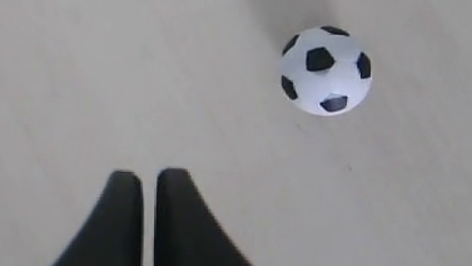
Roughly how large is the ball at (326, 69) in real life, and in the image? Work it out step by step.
True size ≈ 3.3 cm
Endpoints: (326, 26), (326, 116)
Size in pixels = 116 - 26 = 90 px
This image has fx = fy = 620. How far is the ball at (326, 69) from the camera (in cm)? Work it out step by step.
Distance = focal length × true size / size in pixels = 620 × 3.3 / 90 = 22.7 cm
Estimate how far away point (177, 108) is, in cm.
27.6
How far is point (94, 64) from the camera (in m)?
0.289
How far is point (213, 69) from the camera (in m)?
0.274
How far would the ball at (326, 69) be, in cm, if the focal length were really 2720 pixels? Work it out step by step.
Distance = focal length × true size / size in pixels = 2720 × 3.3 / 90 = 99.7 cm
